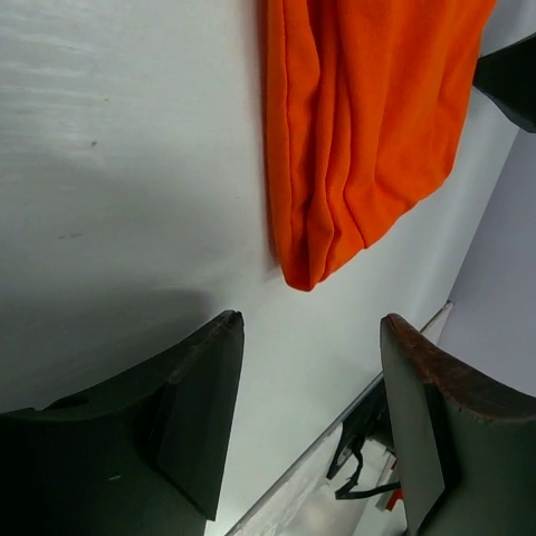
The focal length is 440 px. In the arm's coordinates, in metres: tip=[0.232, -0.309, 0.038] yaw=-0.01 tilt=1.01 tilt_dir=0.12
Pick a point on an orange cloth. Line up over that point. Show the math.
Orange cloth: at (370, 77)
Where the gripper would land: (240, 285)
Error right in the image ≈ 0.039 m
Error up in the image ≈ 0.067 m
Image right, in the arm's axes = (cos(yaw), sin(yaw)) = (cos(-0.01), sin(-0.01)) = (1.000, -0.010)
Image up, in the arm's axes = (-sin(yaw), cos(yaw)) = (0.010, 1.000)
Move = error right × image right + error up × image up = 0.039 × (1.000, -0.010) + 0.067 × (0.010, 1.000) = (0.040, 0.067) m
Target = tip + move = (0.232, -0.309) + (0.040, 0.067) = (0.272, -0.242) m
Distance to move = √(0.040² + 0.067²) = 0.078 m
Lined up to begin with (within 0.02 m)? 0.078 ≥ 0.02, so no
